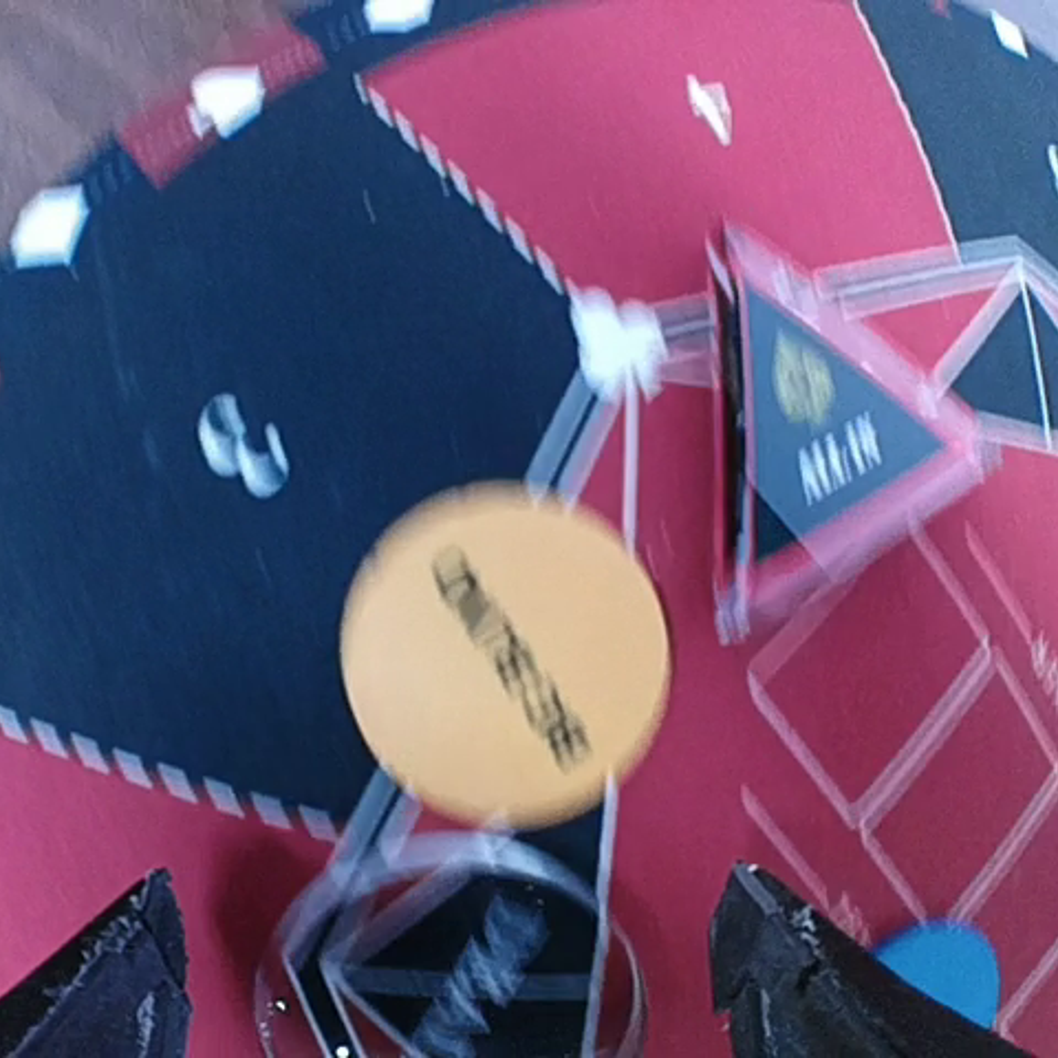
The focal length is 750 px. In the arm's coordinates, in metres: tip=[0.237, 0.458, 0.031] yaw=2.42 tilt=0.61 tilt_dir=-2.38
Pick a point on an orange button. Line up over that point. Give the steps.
Orange button: at (503, 655)
Going straight down, the gripper lands at: (449, 894)
Offset right in the image: about 0.009 m
Offset up in the image: about 0.037 m
Image right, in the arm's axes = (cos(yaw), sin(yaw)) = (cos(2.42), sin(2.42)) = (-0.751, 0.661)
Image up, in the arm's axes = (-sin(yaw), cos(yaw)) = (-0.661, -0.751)
Move = offset right * image right + offset up * image up = 0.009 * (-0.751, 0.661) + 0.037 * (-0.661, -0.751) = (-0.031, -0.022) m
Target = tip + move = (0.237, 0.458) + (-0.031, -0.022) = (0.206, 0.436) m
Distance to move = sqrt((-0.031)^2 + (-0.022)^2) = 0.038 m
Lined up already (within 0.02 m)? 0.038 >= 0.02, so no
